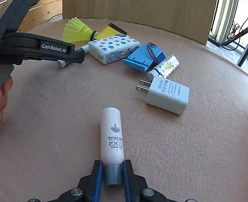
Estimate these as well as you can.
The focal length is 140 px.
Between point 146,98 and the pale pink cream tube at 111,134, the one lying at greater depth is point 146,98.
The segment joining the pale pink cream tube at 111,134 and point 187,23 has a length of 390mm.
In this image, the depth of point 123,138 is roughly 137mm.
